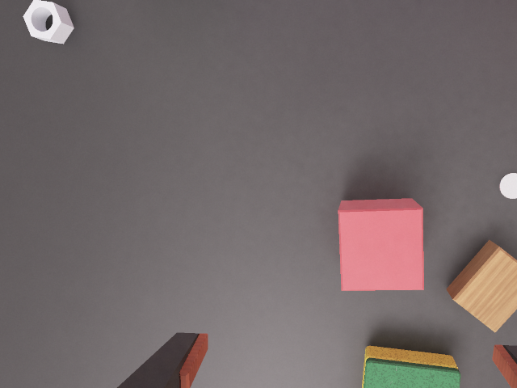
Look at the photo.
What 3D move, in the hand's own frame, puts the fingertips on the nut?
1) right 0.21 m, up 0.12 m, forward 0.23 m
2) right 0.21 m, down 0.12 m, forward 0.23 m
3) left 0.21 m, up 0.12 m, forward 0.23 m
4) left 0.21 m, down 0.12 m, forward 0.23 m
3
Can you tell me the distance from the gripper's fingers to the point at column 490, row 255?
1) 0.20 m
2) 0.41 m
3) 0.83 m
1
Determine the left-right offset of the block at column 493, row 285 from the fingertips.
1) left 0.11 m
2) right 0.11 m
2
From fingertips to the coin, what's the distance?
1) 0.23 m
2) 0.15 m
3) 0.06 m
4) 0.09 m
1
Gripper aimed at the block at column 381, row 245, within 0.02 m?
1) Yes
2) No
2
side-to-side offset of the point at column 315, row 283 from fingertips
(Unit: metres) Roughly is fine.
Left 0.01 m
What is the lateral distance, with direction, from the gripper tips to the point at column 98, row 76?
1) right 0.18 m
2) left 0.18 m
2
